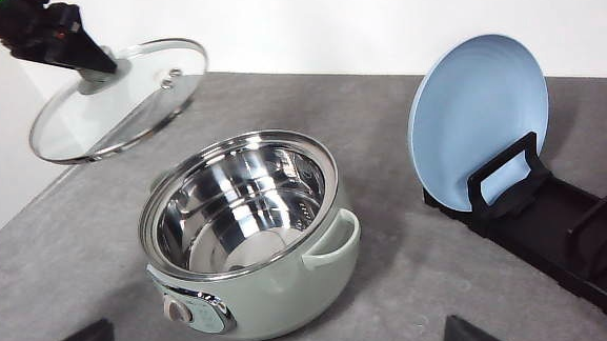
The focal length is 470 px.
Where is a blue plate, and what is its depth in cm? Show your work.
Pixel: (482, 98)
Opposite edges: (416, 168), (538, 64)
Size in the image = √((538 - 416)² + (168 - 64)²) = 160 px
Physical size ≈ 19.1 cm
Distance from the camera = focal length · physical size / size in the image = 470 · 19.1 / 160 = 56.1 cm
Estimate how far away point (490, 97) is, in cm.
56.6
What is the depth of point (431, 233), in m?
0.593
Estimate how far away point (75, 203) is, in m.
0.876
